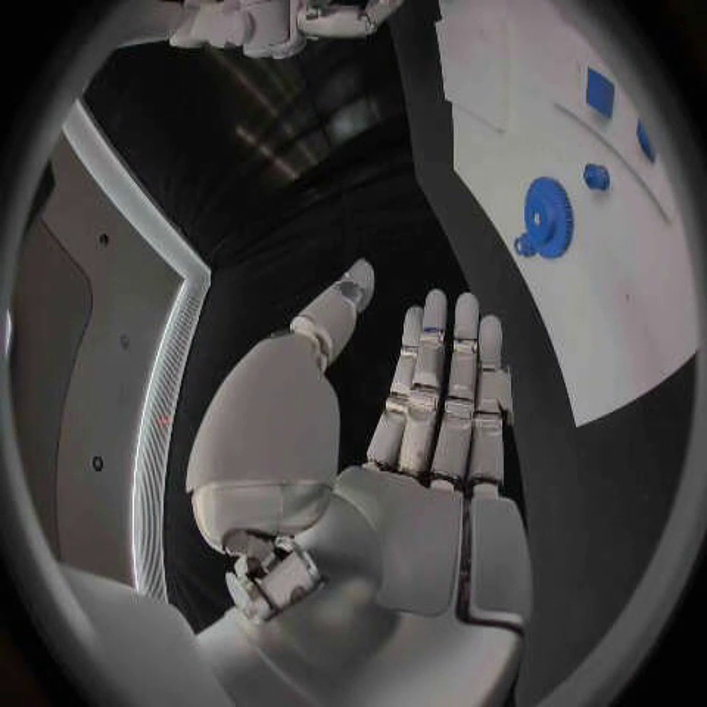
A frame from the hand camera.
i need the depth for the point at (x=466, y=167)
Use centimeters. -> 24.9 centimeters from the camera.
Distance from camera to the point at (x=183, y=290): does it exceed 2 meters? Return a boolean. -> False
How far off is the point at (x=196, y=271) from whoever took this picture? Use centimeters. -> Depth: 130.0 centimeters.
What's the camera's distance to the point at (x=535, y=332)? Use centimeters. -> Around 18.8 centimeters.
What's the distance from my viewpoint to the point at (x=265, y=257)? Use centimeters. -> Looks like 113.2 centimeters.
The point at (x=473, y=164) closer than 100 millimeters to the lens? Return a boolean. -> False
